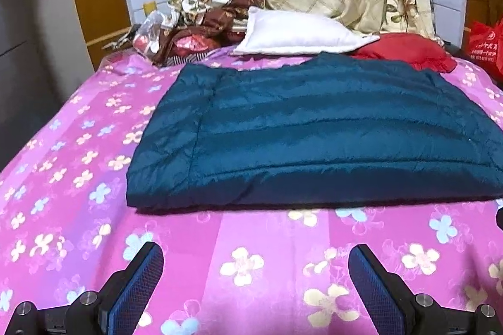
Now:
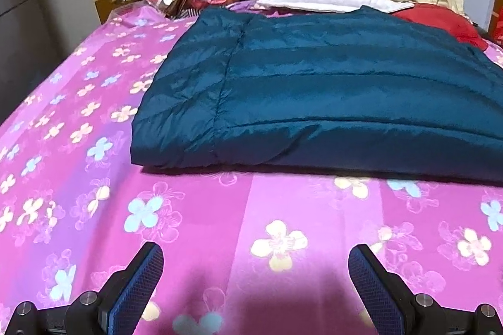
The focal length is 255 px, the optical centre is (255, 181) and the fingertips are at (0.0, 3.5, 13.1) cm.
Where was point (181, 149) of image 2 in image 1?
[165, 194]
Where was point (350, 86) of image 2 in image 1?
[294, 136]
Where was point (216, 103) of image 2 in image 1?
[190, 158]
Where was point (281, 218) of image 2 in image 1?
[243, 245]
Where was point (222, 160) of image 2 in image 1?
[198, 202]
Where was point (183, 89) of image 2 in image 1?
[165, 145]
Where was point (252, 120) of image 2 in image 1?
[216, 171]
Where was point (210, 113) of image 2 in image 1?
[185, 166]
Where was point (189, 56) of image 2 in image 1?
[169, 115]
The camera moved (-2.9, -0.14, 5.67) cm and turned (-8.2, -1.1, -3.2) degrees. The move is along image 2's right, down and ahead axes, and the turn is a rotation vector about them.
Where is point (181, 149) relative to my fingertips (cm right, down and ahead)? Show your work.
Match in image 1: (165, 194)
Lens distortion: too large to triangulate
Depth by eye ≈ 20.5 cm
Right of the camera ≈ -6.2 cm
Down from the camera ≈ -2.6 cm
Offset = (right, down, depth) - fingertips = (-6.2, -2.6, 20.5) - (0.0, 3.5, 13.1) = (-6.2, -6.1, 7.4) cm
Between the fingers? no
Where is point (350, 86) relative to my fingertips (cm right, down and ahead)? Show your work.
Match in image 1: (294, 136)
Lens distortion: too large to triangulate
Depth by eye ≈ 18.4 cm
Right of the camera ≈ 7.6 cm
Down from the camera ≈ -7.6 cm
Offset = (right, down, depth) - fingertips = (7.6, -7.6, 18.4) - (0.0, 3.5, 13.1) = (7.6, -11.1, 5.3) cm
Between the fingers? no
